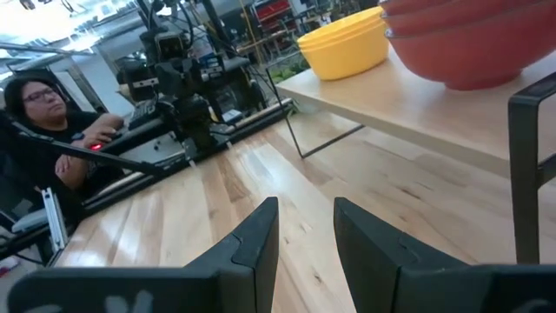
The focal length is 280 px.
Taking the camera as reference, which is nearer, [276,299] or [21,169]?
[276,299]

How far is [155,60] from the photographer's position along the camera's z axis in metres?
0.57

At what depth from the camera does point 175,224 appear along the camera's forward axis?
1.657 feet

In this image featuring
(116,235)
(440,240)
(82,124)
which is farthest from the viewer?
(82,124)

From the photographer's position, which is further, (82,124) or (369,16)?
(82,124)

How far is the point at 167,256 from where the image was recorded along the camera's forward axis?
432 mm

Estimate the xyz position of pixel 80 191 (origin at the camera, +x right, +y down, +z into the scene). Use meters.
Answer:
(-0.511, 0.086, 0.717)

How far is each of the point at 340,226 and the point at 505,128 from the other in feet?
0.41

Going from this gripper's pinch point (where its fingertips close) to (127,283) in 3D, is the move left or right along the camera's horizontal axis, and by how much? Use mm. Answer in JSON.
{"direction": "left", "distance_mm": 30}

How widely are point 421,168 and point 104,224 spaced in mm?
646

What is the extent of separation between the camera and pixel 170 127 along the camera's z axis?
120.6cm

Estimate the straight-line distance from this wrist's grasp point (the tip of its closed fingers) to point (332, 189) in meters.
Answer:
0.32

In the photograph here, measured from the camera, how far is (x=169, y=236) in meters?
0.48

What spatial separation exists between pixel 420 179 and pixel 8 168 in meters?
0.91

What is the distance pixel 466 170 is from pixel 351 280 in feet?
1.11

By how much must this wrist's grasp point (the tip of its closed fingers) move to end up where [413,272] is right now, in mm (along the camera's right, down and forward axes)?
(16, 4, -54)

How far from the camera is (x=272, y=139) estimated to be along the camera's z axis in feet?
2.24

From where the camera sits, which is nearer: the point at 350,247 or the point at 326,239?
the point at 350,247

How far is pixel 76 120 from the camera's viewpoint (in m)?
1.23

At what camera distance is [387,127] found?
0.22 metres

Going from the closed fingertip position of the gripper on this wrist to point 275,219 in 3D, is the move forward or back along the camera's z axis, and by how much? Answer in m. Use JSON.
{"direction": "back", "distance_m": 0.023}

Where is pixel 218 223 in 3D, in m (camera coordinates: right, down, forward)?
(-0.098, 0.106, 0.456)

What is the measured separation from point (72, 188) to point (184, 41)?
463 mm

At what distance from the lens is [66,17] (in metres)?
3.68

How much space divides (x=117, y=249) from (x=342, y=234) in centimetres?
53.9

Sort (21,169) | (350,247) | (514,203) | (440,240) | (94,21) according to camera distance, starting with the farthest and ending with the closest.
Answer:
1. (94,21)
2. (21,169)
3. (440,240)
4. (514,203)
5. (350,247)

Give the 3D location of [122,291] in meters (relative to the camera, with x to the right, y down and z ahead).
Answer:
(-0.020, 0.017, 0.036)
